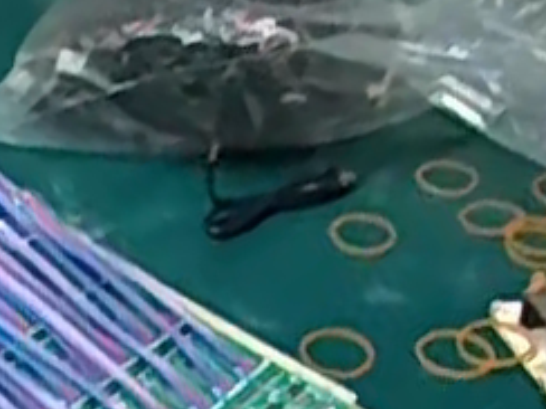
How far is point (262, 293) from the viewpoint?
0.793 metres

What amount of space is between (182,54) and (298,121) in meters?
0.069

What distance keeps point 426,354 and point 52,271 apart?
0.681 ft

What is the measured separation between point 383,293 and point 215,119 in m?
0.153

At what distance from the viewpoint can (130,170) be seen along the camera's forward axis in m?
0.787

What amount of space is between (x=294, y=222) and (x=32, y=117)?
0.151m

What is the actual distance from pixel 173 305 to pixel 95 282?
27 mm

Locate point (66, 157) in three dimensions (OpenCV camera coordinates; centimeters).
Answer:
(-10.9, -2.5, 78.1)

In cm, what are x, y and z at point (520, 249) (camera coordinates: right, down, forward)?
(12.1, 2.2, 71.5)

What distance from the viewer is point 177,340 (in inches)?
18.91

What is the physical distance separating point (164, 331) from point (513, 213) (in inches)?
12.41

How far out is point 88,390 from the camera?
0.455m

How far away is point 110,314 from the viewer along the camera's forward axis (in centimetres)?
48.4

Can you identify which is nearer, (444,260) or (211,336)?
(211,336)

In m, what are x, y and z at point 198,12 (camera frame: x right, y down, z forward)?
(-0.037, -0.095, 0.728)

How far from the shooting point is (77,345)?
1.543ft

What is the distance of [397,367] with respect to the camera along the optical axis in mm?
629

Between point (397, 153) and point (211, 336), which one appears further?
point (397, 153)

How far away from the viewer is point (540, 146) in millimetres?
741

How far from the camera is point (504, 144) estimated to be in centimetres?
74.2
